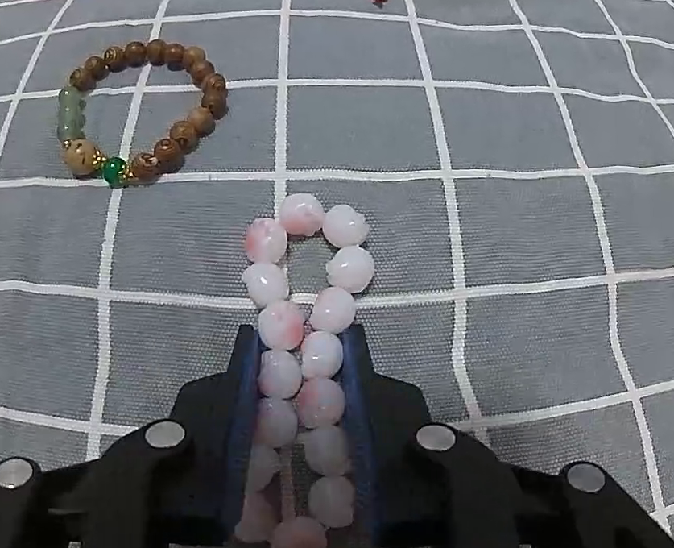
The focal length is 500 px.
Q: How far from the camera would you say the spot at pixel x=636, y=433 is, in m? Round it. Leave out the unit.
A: 0.12
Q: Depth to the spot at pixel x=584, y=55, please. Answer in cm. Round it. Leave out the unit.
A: 17
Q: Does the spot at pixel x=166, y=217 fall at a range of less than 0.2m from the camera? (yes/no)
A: yes
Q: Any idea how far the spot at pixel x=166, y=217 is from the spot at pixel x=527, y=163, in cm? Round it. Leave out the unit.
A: 11
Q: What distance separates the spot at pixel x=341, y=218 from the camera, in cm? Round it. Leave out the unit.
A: 13
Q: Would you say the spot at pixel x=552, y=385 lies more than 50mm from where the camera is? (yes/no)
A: yes
